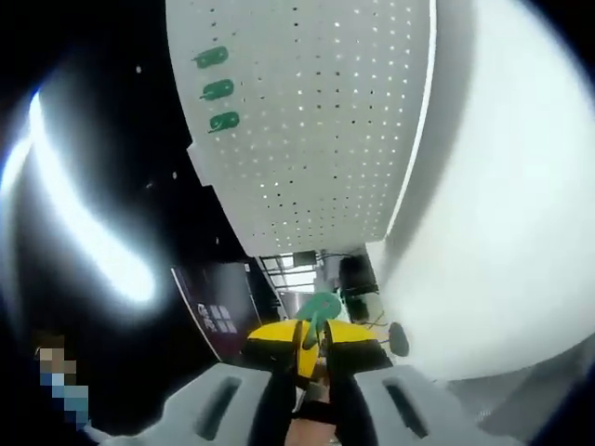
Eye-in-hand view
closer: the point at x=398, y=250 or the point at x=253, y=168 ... point at x=253, y=168
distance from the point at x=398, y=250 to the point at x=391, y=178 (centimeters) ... 17.7
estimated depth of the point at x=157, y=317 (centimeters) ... 168.6
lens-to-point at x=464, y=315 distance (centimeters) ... 19.4
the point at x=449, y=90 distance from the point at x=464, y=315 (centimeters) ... 31.1
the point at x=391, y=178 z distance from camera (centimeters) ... 33.7
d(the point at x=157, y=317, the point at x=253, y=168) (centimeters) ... 254.8
